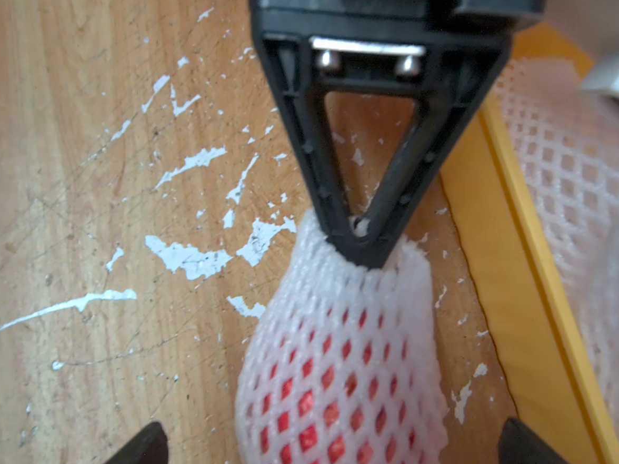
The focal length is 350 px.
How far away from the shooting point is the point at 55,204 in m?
0.168

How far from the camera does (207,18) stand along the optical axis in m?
0.204

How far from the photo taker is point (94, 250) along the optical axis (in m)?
0.166

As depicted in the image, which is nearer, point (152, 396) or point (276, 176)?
point (152, 396)

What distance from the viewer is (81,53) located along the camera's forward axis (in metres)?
0.186

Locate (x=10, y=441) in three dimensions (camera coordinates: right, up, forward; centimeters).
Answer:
(-11.6, -7.6, 14.5)

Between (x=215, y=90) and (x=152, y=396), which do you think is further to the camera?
(x=215, y=90)

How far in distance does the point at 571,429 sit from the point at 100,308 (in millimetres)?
206

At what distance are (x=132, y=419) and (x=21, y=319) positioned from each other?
60mm

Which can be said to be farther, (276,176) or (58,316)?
(276,176)

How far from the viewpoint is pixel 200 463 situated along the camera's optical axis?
15.5 cm

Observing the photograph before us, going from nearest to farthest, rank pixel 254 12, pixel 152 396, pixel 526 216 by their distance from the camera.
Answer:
pixel 254 12, pixel 526 216, pixel 152 396

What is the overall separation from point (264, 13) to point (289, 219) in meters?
0.114

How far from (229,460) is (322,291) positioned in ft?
0.311

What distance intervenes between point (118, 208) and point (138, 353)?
2.47 inches

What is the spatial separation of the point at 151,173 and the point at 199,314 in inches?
2.68

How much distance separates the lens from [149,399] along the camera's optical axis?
0.157m

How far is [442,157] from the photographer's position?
0.308 feet

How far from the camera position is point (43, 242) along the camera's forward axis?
163 millimetres

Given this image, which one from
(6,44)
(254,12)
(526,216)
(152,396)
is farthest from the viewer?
(6,44)

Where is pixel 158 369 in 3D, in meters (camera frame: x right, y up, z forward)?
(-0.066, -0.056, 0.160)

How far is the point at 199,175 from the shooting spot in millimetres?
183

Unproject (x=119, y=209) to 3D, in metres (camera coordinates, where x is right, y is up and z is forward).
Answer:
(-0.088, 0.010, 0.172)
